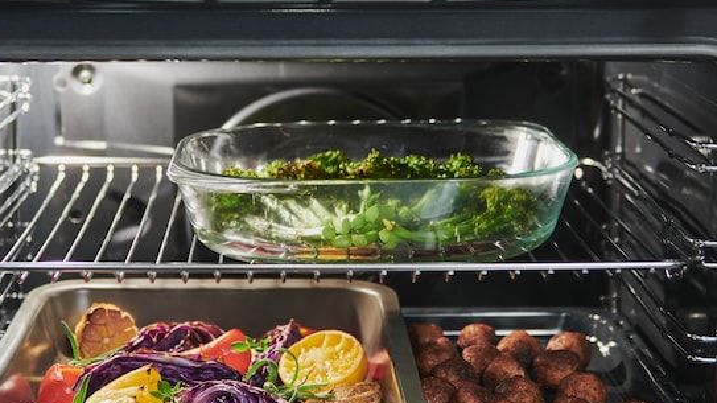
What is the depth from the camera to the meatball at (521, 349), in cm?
131.1
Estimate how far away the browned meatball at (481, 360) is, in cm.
129.1
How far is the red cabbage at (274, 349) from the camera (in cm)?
126.1
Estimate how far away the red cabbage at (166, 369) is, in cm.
118.2
